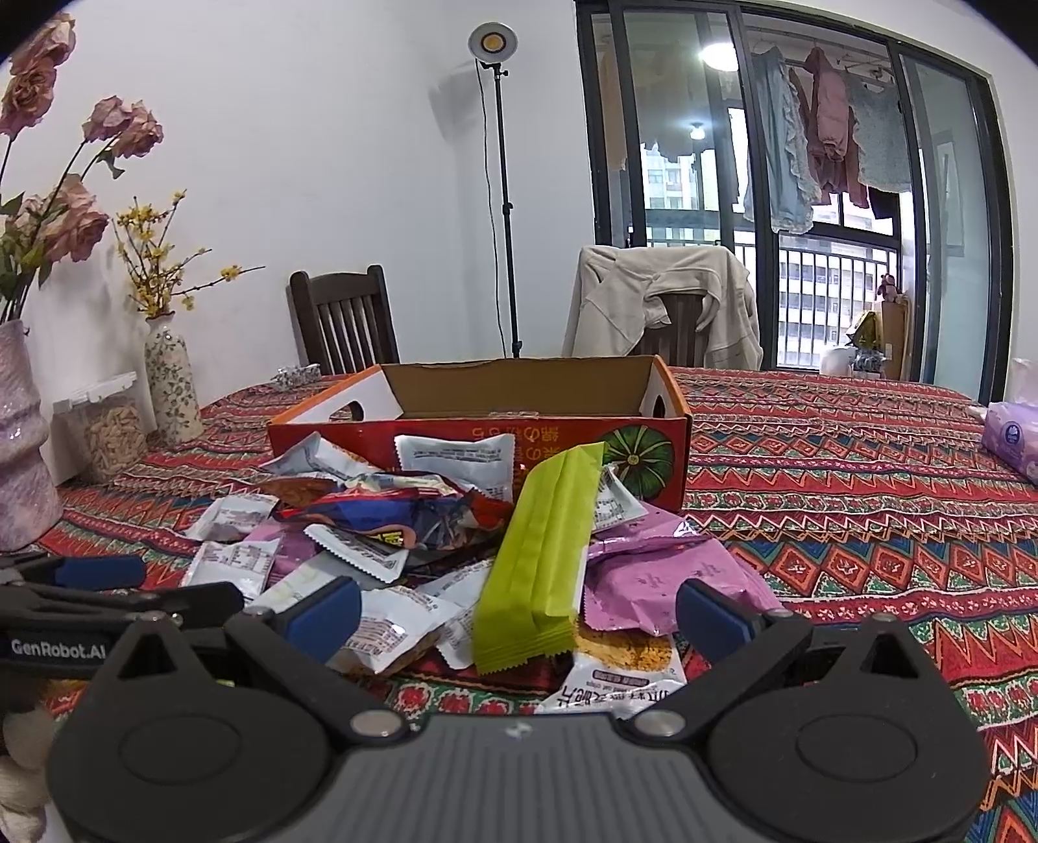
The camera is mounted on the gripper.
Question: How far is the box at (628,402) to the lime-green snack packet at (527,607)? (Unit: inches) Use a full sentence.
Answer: The box at (628,402) and the lime-green snack packet at (527,607) sit about 14.9 inches from each other.

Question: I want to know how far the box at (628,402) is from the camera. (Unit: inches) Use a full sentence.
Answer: The z-distance from the camera to the box at (628,402) is 20.7 inches.

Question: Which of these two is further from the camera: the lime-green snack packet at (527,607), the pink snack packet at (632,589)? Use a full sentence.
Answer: Of the two, the lime-green snack packet at (527,607) and the pink snack packet at (632,589), the farther is the pink snack packet.

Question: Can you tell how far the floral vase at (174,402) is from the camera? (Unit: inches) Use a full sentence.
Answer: The estimated depth of the floral vase at (174,402) from the camera is 22.0 inches.

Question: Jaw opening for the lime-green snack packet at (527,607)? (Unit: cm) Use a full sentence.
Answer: Measured across, the lime-green snack packet at (527,607) comes to 4.1 centimeters.

